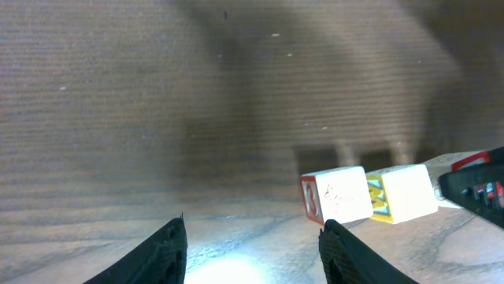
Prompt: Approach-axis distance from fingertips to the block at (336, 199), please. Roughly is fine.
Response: Roughly 5 cm ahead of the tips.

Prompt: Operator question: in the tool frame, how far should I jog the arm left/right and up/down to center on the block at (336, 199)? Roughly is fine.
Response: It's 5 cm to the right and 2 cm down.

